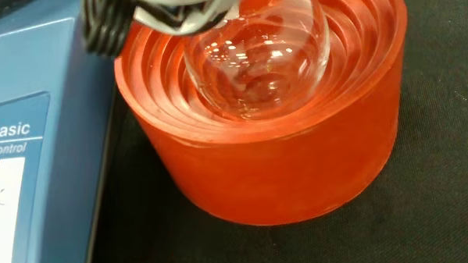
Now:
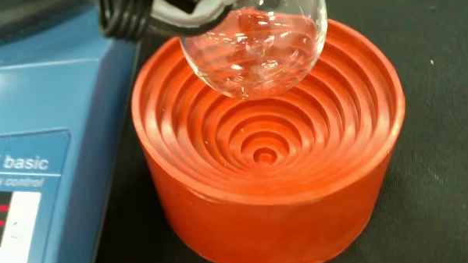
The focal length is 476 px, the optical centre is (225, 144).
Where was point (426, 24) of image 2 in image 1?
out of view
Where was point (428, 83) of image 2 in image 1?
[449, 3]
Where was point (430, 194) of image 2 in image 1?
[459, 119]
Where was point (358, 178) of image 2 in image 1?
[354, 98]
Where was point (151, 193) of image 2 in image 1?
[159, 158]
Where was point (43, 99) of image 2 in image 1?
[20, 65]
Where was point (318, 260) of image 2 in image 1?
[334, 202]
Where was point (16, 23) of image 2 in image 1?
out of view
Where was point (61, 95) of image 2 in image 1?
[37, 58]
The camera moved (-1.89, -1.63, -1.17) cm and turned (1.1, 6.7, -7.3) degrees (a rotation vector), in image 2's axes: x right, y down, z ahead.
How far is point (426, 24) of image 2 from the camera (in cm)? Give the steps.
Same point in image 1: out of view, so can't triangulate
Estimated depth ≈ 25.9 cm
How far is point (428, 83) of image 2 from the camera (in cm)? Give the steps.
Same point in image 1: (449, 3)
Lens distortion: small
With the camera's turn undone = (449, 3) rotated by (-1.1, -6.7, 7.3) degrees = (398, 44)
Parallax in y = 44 - 83 = -39 px
Pixels from centre = 44 - 144 = -100 px
Depth = (focal length × move down - pixels from centre × move ahead) / parallax = (476 × (-1.63) - (-100) × (-1.17)) / (-39) = (-775.88 - 117) / (-39) = -892.88 / (-39) = 22.9 cm
